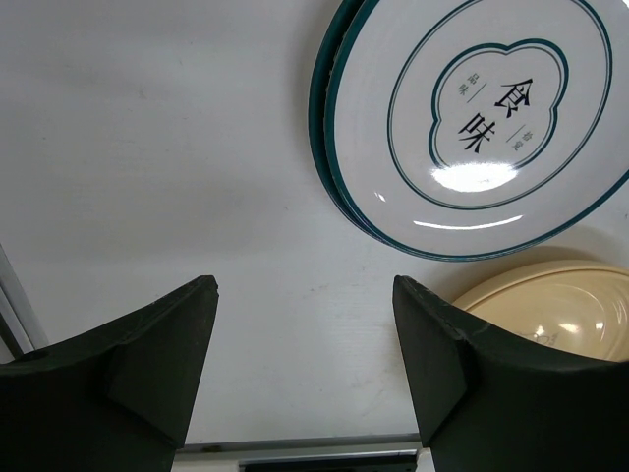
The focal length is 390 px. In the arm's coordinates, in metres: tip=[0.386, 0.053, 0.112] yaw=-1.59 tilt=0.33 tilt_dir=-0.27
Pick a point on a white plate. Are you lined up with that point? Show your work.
White plate: pixel (477, 113)
Going straight down, the gripper lands at: (294, 183)
Error right in the picture ~ 0.097 m
Error up in the picture ~ 0.042 m
Picture right, in the arm's axes = (cos(yaw), sin(yaw)) = (cos(-1.59), sin(-1.59)) = (-0.019, -1.000)
Picture up, in the arm's axes = (-sin(yaw), cos(yaw)) = (1.000, -0.019)
Move = error right * picture right + error up * picture up = 0.097 * (-0.019, -1.000) + 0.042 * (1.000, -0.019) = (0.040, -0.098) m
Target = tip + move = (0.386, 0.053) + (0.040, -0.098) = (0.426, -0.045) m
Distance to move = sqrt(0.040**2 + (-0.098)**2) = 0.106 m
Lined up (within 0.02 m)? 0.106 >= 0.02, so no
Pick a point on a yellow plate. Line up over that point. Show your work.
Yellow plate: pixel (566, 305)
Going straight down, the gripper lands at: (294, 183)
Error right in the picture ~ 0.208 m
Error up in the picture ~ -0.110 m
Picture right, in the arm's axes = (cos(yaw), sin(yaw)) = (cos(-1.59), sin(-1.59)) = (-0.019, -1.000)
Picture up, in the arm's axes = (-sin(yaw), cos(yaw)) = (1.000, -0.019)
Move = error right * picture right + error up * picture up = 0.208 * (-0.019, -1.000) + (-0.110) * (1.000, -0.019) = (-0.114, -0.206) m
Target = tip + move = (0.386, 0.053) + (-0.114, -0.206) = (0.272, -0.153) m
Distance to move = sqrt((-0.114)**2 + (-0.206)**2) = 0.235 m
Lined up to begin with (within 0.02 m)? 0.235 >= 0.02, so no
